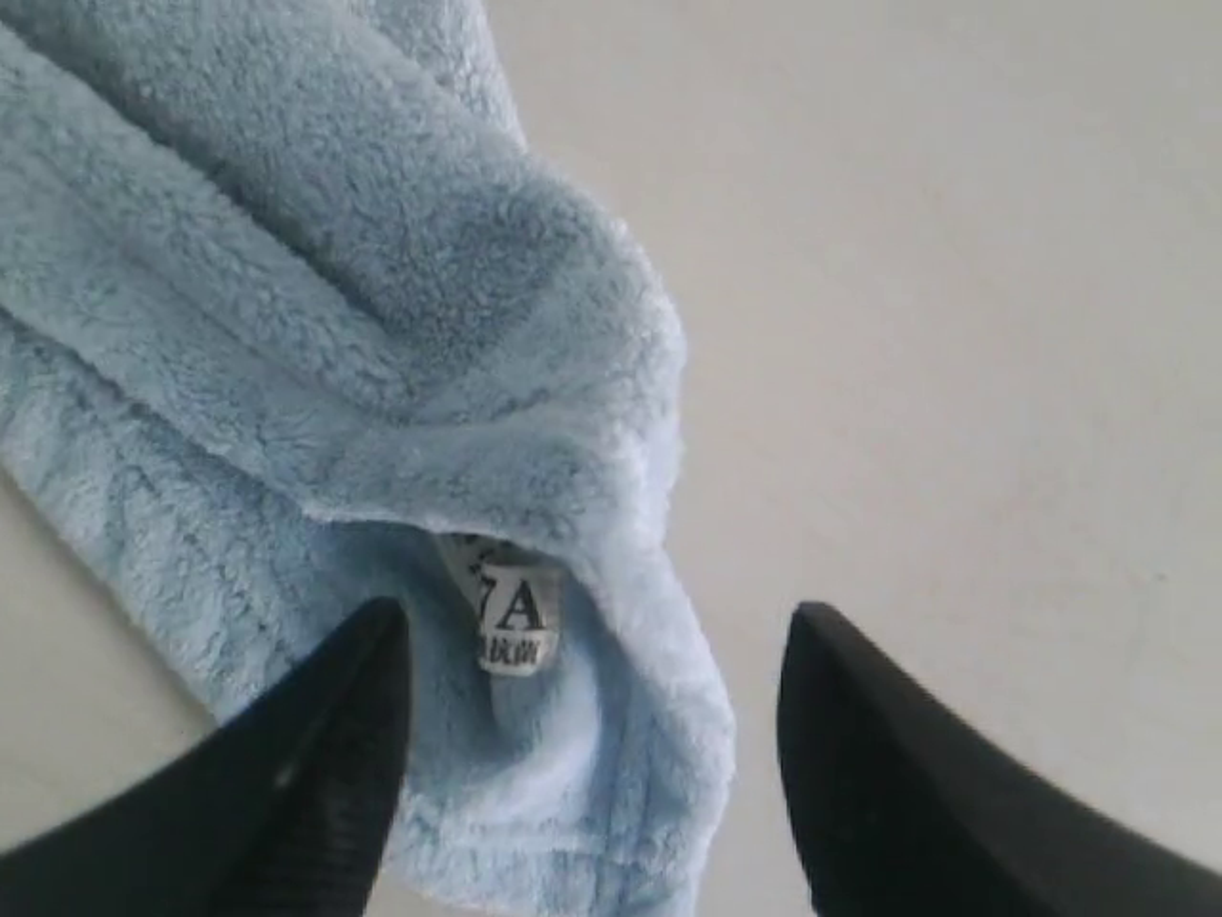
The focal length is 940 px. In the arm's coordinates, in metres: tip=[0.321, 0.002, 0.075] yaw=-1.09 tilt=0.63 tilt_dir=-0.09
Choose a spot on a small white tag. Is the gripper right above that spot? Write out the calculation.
Small white tag: at (512, 619)
Where the gripper would land: (482, 642)
Offset right in the picture ≈ 0.005 m
Offset up in the picture ≈ 0.004 m
Picture right, in the arm's axes = (cos(yaw), sin(yaw)) = (cos(-1.09), sin(-1.09)) = (0.462, -0.887)
Picture up, in the arm's axes = (-sin(yaw), cos(yaw)) = (0.887, 0.462)
Move = offset right × picture right + offset up × picture up = 0.005 × (0.462, -0.887) + 0.004 × (0.887, 0.462) = (0.006, -0.003) m
Goal = tip + move = (0.321, 0.002) + (0.006, -0.003) = (0.327, -0.001) m
Length of the move = √(0.006² + (-0.003)²) = 0.007 m
Lined up (within 0.02 m)? 0.007 < 0.02, so yes
